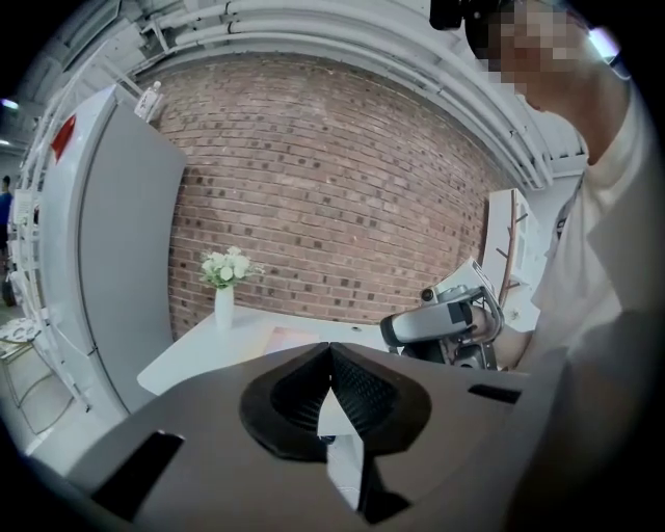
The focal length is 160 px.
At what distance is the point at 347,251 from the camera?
0.84 m

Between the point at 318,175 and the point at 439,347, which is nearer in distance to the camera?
the point at 439,347

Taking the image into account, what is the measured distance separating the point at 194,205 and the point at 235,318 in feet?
2.12

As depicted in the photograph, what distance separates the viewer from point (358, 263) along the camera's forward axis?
866mm

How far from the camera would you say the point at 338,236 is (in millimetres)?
823

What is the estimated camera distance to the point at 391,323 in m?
0.11

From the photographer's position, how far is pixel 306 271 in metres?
0.82

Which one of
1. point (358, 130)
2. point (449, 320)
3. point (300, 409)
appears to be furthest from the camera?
point (358, 130)

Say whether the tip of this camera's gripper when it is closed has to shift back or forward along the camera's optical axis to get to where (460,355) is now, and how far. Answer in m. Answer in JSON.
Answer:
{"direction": "forward", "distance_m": 0.022}

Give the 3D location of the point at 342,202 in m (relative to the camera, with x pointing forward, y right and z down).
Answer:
(0.800, 0.061, -0.350)

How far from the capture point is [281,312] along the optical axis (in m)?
0.83

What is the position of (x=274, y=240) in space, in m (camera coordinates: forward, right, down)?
(0.769, -0.286, -0.137)

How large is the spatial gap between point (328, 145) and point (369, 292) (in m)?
0.87

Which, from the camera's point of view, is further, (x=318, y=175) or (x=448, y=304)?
(x=318, y=175)

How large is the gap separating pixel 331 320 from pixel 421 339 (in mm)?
826

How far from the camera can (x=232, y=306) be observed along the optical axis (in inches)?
21.85

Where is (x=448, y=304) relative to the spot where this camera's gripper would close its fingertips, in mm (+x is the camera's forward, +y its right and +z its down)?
(7, 95, -20)

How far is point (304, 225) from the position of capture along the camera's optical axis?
2.575ft

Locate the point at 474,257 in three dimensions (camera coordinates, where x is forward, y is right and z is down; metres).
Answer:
(1.046, 1.207, -0.086)

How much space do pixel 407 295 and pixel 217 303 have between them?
40.91 inches

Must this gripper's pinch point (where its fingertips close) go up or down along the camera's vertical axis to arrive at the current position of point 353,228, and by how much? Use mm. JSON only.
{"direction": "up", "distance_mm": 267}

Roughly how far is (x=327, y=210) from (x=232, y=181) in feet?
1.75

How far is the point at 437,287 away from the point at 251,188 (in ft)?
2.86

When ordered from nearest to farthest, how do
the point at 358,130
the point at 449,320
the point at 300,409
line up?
1. the point at 300,409
2. the point at 449,320
3. the point at 358,130

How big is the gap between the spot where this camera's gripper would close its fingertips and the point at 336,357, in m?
0.02

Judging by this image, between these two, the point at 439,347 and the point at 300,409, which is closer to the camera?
the point at 300,409

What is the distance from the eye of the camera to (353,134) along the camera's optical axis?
0.75 metres
